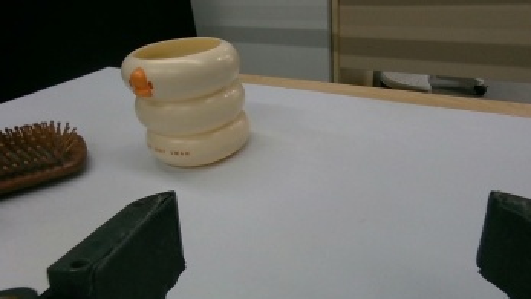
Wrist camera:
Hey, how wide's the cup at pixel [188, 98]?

Approximately 3.8 inches.

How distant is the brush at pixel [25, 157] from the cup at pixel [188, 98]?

They're about 6.5 inches apart.

